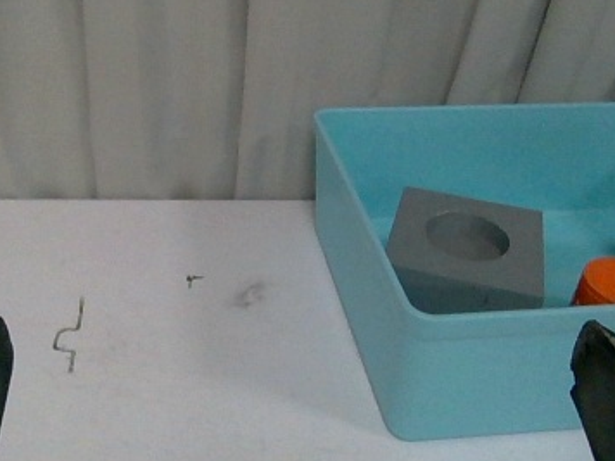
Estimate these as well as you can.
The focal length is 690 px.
Question: pixel (223, 49) further than 21 cm from cam
Answer: yes

Question: Is pixel (297, 344) or pixel (384, 154) the nearer one?
Answer: pixel (297, 344)

Question: Please tell me the depth of pixel (35, 85) as seen from the camera.
Answer: 50.4 cm

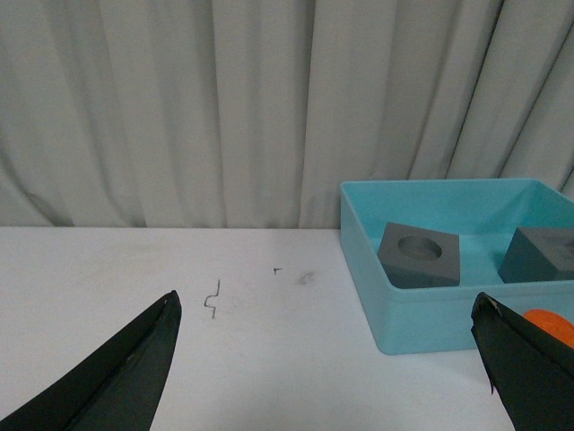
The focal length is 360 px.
Question: pixel (371, 271) further than 20 cm from cam
Answer: yes

Question: Is pixel (199, 410) or pixel (51, 315) the nearer one?
Answer: pixel (199, 410)

Question: Please tell me the depth of pixel (395, 27) as seen from the camera.
Answer: 43.5 cm

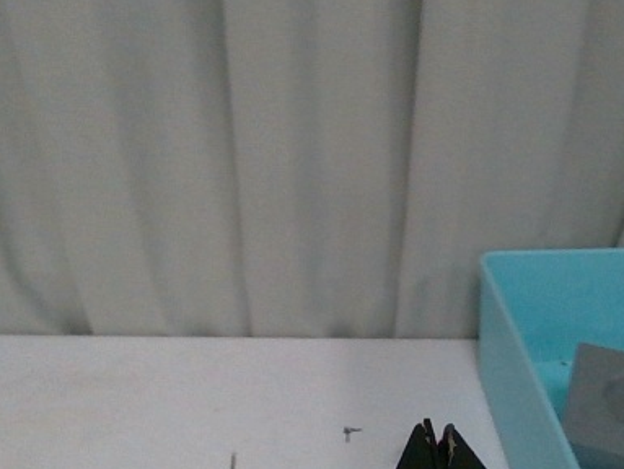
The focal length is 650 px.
Question: pixel (188, 199) further than 100 cm from cam
Answer: no

Question: Is pixel (383, 334) or pixel (194, 10) the nearer one?
Answer: pixel (194, 10)

Question: Please tell me the depth of pixel (0, 435) as seen from the camera.
Answer: 46.5 cm

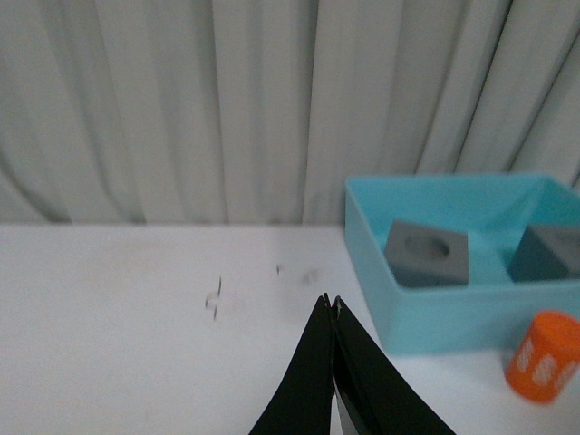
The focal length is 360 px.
Question: pixel (144, 27) further than 50 cm from cam
Answer: no

Question: Is pixel (355, 238) or pixel (212, 248) the nearer one?
Answer: pixel (355, 238)

Question: Please tell me the depth of pixel (316, 253) as seen from the camera.
Answer: 53.5 cm

